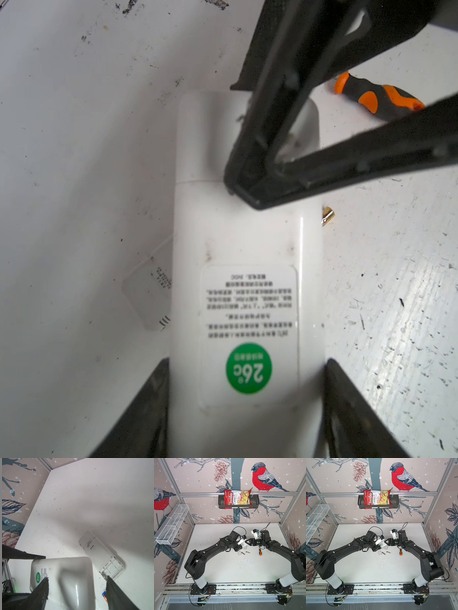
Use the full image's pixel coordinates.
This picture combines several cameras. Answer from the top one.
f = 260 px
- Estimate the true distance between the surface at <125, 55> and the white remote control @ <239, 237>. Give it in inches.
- Approx. 11 inches.
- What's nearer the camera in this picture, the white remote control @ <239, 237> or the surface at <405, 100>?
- The white remote control @ <239, 237>.
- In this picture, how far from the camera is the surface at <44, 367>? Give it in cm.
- Approx. 24 centimeters.
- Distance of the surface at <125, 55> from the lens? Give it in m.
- Approx. 0.28 meters.
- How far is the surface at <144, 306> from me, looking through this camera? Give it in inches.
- Approx. 8 inches.
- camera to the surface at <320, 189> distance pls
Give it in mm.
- Approx. 67 millimeters.
